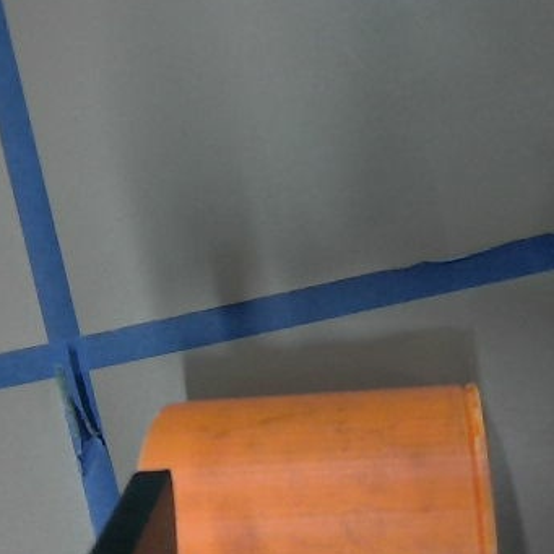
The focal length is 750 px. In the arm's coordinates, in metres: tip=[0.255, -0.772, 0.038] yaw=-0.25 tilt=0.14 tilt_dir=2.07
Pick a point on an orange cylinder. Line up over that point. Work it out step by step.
Orange cylinder: at (328, 491)
Spot straight below the gripper: (398, 474)
Offset right in the picture ~ -0.016 m
Offset up in the picture ~ -0.004 m
Picture right, in the arm's axes = (cos(yaw), sin(yaw)) = (cos(-0.25), sin(-0.25)) = (0.969, -0.247)
Picture up, in the arm's axes = (-sin(yaw), cos(yaw)) = (0.247, 0.969)
Move = offset right * picture right + offset up * picture up = -0.016 * (0.969, -0.247) + (-0.004) * (0.247, 0.969) = (-0.016, 0.000) m
New position = tip + move = (0.255, -0.772) + (-0.016, 0.000) = (0.239, -0.772) m
Distance to move = sqrt((-0.016)**2 + 0.000**2) = 0.016 m
Already lined up (within 0.02 m)? 0.016 < 0.02, so yes
